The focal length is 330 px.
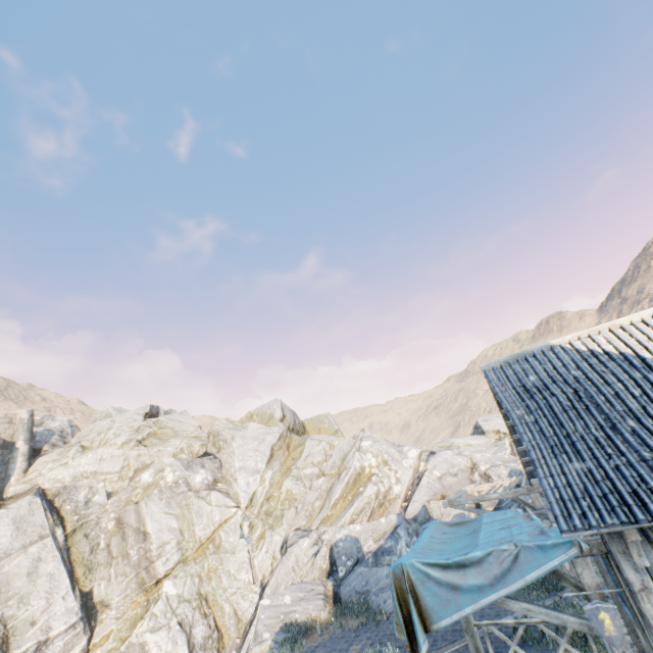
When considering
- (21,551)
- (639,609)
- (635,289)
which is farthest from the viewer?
(635,289)

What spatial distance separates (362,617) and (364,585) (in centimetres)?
188

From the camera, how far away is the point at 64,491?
76.8ft

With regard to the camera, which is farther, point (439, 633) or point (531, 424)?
point (439, 633)

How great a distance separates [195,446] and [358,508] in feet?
52.6

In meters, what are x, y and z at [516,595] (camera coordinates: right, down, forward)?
(6.21, 8.77, 10.66)

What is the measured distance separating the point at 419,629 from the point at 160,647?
19276 mm

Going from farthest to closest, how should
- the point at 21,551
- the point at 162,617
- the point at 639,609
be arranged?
the point at 21,551, the point at 162,617, the point at 639,609

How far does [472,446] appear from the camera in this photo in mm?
27047

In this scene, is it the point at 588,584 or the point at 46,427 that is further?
the point at 46,427

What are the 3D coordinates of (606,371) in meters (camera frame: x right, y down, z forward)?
(5.48, 0.89, 6.39)

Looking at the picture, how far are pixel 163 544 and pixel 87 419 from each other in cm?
5106

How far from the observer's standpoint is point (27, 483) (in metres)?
22.9

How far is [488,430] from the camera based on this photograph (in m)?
28.9

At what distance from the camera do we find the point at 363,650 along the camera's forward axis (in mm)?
9844

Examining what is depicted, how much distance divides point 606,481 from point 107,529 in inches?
1121

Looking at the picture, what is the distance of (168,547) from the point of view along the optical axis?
20.6 metres

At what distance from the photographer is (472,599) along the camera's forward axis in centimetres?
564

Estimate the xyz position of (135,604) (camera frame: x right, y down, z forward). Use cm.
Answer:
(-1124, 1634, 1919)

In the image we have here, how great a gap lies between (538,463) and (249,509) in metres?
21.6

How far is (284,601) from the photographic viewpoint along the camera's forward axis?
13688 mm

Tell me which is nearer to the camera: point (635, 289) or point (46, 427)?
point (46, 427)

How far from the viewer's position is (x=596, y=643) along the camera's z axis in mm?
7605
